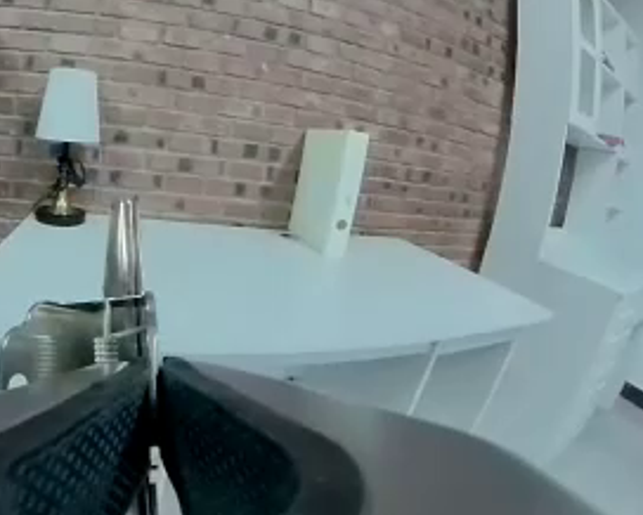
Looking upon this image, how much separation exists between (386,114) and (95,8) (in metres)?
0.99

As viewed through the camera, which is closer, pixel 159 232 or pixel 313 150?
pixel 159 232

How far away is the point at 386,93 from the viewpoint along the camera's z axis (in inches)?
47.52

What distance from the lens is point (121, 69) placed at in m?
0.73

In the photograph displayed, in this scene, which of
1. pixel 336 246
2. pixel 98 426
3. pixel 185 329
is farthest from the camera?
pixel 336 246

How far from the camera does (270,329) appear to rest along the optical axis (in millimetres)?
562

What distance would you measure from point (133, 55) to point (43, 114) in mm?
305

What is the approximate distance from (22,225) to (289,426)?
0.84 m

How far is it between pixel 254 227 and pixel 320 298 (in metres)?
0.45

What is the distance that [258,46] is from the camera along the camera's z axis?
91.5 cm

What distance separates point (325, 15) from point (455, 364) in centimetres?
101.5

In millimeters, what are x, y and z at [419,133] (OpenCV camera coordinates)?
(377, -432, 1343)

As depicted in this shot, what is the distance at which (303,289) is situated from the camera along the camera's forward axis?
2.445ft

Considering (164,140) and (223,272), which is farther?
(164,140)

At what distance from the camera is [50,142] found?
697mm

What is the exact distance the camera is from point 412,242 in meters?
1.50

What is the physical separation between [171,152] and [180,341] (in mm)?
630

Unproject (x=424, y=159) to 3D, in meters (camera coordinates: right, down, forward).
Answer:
(0.396, -0.348, 1.395)

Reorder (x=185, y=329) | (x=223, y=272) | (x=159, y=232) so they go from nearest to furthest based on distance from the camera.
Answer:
1. (x=185, y=329)
2. (x=223, y=272)
3. (x=159, y=232)

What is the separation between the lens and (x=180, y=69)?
32.27 inches

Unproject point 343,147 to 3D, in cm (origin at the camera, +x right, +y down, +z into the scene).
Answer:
(6.5, -26.5, 89.7)

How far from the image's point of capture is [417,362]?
2.622 ft

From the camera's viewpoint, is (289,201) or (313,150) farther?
(289,201)
